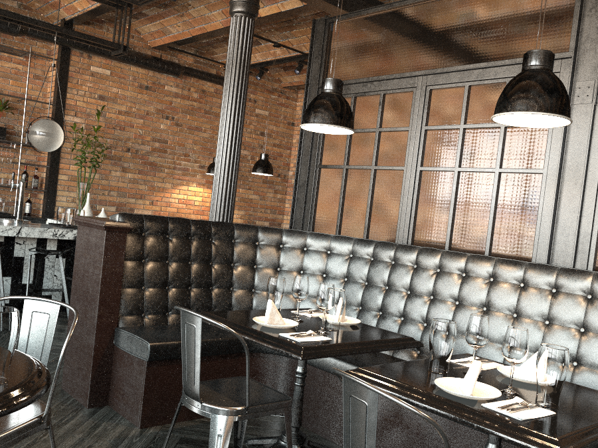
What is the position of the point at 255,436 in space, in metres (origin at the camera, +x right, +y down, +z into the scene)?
(-0.26, 1.25, 3.43)

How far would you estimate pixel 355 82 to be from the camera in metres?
4.90

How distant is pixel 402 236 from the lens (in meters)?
4.45

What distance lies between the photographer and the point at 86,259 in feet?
12.2

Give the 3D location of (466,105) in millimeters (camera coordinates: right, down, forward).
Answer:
(1170, -829, 4150)

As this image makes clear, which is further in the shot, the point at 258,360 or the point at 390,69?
the point at 390,69

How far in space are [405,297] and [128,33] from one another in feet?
14.9

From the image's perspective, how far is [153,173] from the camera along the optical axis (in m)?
8.74

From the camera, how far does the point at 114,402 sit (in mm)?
3582

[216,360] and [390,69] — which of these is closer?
[216,360]

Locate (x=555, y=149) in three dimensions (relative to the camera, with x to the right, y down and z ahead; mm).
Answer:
(1570, -460, 3650)

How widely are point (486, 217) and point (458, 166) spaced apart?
1.37ft

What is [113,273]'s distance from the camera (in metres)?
3.59

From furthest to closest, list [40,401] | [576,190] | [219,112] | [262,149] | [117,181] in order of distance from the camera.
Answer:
1. [262,149]
2. [219,112]
3. [117,181]
4. [576,190]
5. [40,401]

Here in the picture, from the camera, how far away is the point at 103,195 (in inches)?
326

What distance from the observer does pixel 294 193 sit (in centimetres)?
537

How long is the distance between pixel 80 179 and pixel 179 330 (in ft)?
15.6

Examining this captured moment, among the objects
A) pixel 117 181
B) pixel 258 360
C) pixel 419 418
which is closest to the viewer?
pixel 419 418

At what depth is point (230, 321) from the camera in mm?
2924

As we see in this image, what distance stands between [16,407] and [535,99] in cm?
196

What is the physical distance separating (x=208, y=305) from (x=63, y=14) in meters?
5.35

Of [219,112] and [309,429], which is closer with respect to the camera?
[309,429]

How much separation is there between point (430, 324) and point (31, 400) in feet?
8.30
